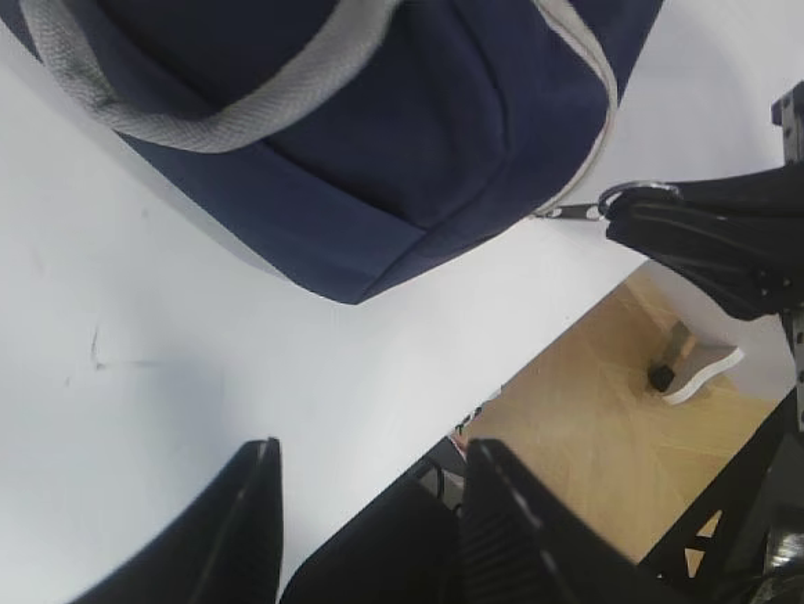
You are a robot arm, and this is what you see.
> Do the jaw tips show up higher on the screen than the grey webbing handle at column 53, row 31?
No.
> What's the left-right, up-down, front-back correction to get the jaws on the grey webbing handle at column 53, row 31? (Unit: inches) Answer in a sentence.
It needs 3 inches to the left, 3 inches up and 4 inches forward.
